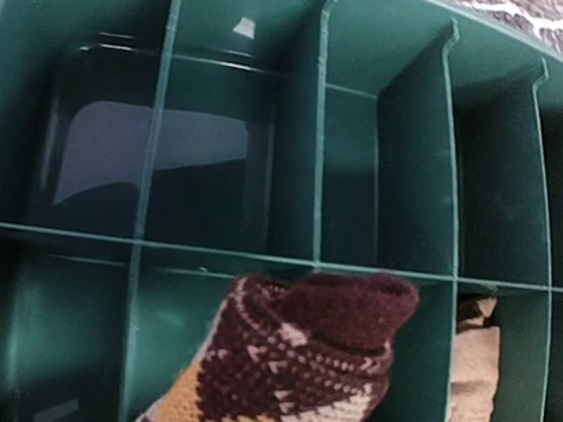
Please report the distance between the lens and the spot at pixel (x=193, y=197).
About 218 millimeters
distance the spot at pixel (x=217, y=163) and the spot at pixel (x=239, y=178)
About 13 millimeters
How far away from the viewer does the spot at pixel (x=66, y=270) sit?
About 192 millimeters
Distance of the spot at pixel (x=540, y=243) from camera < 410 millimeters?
Yes
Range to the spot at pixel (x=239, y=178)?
About 227 millimeters
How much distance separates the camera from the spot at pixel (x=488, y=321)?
About 216 millimeters
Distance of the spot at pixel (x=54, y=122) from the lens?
About 204 millimeters
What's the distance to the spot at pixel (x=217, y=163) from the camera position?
About 225 millimeters
